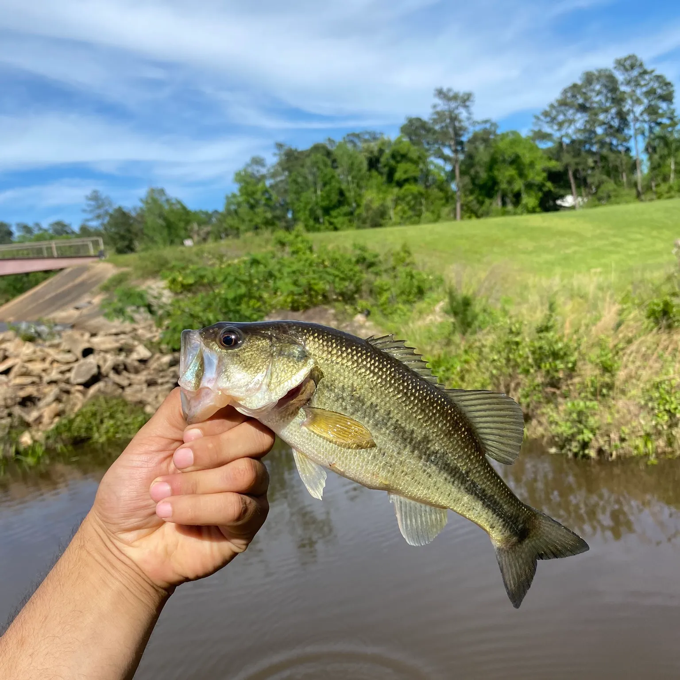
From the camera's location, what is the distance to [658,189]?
197 feet

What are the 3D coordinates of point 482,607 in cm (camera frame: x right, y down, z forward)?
(121, 227, 460)

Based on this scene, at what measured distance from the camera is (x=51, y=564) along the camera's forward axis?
2.61 meters

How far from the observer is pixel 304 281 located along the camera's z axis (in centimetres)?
1557

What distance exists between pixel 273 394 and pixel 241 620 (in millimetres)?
3696

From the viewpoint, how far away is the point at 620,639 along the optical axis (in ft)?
13.4

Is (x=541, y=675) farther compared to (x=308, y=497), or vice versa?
(x=308, y=497)

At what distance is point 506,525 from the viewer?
2.18m

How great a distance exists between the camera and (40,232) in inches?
2699

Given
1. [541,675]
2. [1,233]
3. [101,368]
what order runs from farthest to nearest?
[1,233]
[101,368]
[541,675]

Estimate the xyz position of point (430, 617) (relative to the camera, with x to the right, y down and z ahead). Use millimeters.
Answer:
(751, 2316, 4520)

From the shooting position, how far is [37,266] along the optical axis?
3144 cm

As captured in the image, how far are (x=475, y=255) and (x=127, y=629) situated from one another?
1037 inches

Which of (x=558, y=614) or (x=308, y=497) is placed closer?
(x=558, y=614)

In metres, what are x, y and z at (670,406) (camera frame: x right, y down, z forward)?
(3.85, 0.77, 6.32)

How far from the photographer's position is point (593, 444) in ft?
22.2

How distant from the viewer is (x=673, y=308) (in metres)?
8.06

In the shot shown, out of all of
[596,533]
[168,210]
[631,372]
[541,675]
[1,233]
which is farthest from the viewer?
[1,233]

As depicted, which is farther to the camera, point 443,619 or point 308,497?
point 308,497

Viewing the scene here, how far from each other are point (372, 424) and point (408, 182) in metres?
65.3

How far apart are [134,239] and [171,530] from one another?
195 feet

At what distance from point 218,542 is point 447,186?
225 ft

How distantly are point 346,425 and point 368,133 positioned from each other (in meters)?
78.9
